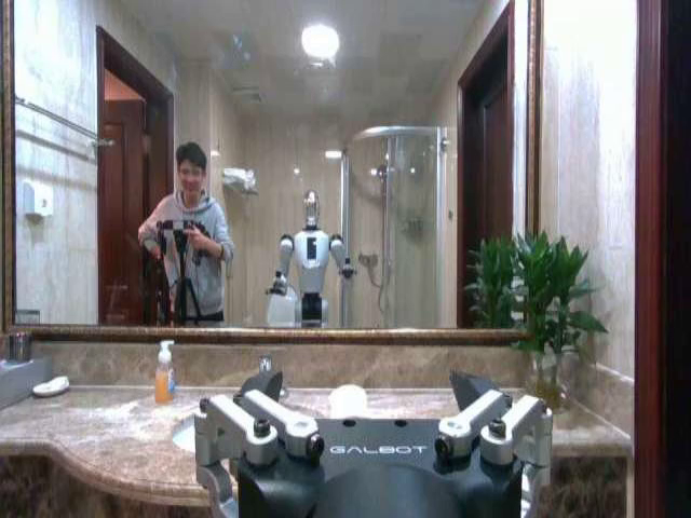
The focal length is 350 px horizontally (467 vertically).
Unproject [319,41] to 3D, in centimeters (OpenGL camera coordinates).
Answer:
(-19.8, 102.4, -213.0)

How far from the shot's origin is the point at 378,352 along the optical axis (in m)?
1.093

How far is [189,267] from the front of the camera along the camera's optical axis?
6.333 feet

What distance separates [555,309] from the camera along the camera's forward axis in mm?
1028

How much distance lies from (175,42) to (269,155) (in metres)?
1.005

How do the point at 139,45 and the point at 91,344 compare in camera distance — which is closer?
the point at 91,344

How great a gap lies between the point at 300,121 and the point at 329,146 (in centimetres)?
29.9

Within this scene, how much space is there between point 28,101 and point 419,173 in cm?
215.6

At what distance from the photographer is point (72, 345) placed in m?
1.096

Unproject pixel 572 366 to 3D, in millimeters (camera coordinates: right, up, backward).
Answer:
(661, -229, -1038)

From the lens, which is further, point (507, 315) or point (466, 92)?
point (466, 92)

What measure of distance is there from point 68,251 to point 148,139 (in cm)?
88.5

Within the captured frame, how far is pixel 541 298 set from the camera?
1.009 metres

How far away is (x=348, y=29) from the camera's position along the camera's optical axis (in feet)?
6.930

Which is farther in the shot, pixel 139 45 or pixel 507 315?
pixel 139 45

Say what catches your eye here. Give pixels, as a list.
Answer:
- towel (349, 399)

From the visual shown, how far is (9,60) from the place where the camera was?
114.7 centimetres

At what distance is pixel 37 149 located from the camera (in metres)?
1.380
